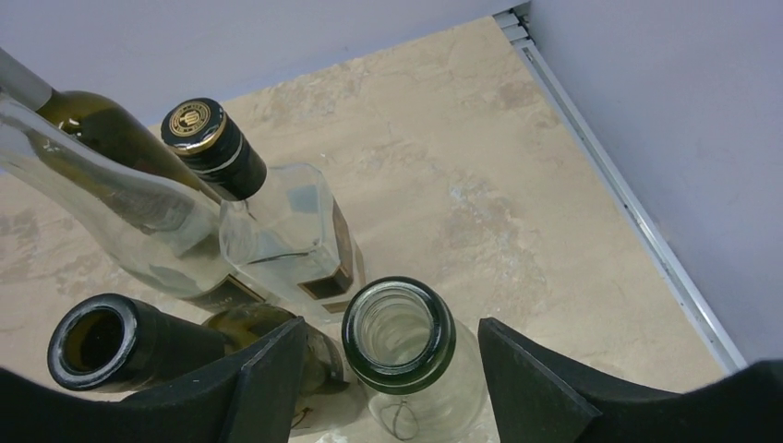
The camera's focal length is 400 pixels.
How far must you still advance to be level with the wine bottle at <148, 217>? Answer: About 11.3 cm along the axis.
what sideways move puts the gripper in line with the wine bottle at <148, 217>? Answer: Approximately 15.9 cm left.
